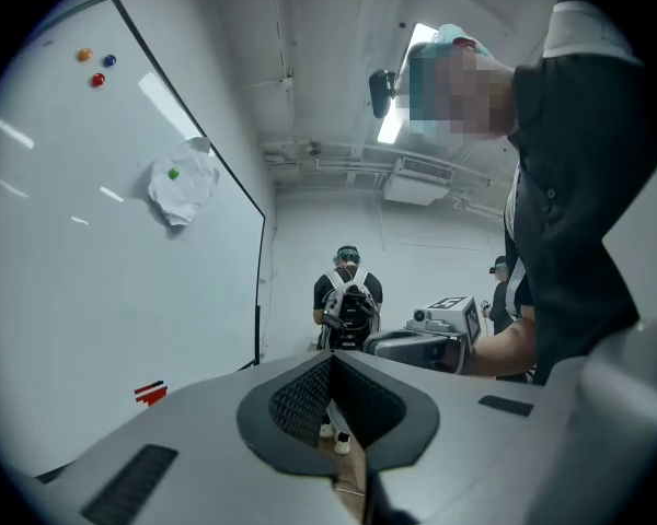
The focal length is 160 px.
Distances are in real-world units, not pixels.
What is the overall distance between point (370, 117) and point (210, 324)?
261.4 cm

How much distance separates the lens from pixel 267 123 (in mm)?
1741

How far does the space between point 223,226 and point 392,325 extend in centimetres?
270.3

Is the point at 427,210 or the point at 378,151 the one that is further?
the point at 427,210

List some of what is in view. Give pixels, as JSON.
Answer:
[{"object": "green magnet", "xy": [173, 174]}, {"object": "whiteboard", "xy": [79, 272]}]

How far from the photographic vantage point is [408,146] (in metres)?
2.186

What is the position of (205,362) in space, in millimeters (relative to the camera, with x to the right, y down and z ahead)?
(-466, 375, 479)

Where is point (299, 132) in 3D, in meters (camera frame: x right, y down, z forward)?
(-0.418, -1.851, 1.989)

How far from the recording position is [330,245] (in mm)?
2849

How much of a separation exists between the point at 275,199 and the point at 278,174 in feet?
1.600

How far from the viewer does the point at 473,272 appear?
2.756 meters

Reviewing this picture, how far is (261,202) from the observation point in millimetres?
2315

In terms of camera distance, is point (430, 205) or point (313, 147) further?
point (430, 205)

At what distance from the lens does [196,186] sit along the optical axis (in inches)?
17.61

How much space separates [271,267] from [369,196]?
7.577 feet

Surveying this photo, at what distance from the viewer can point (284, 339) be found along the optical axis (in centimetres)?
242.4

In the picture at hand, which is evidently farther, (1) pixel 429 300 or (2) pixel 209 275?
(1) pixel 429 300

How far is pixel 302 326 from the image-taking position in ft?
8.155
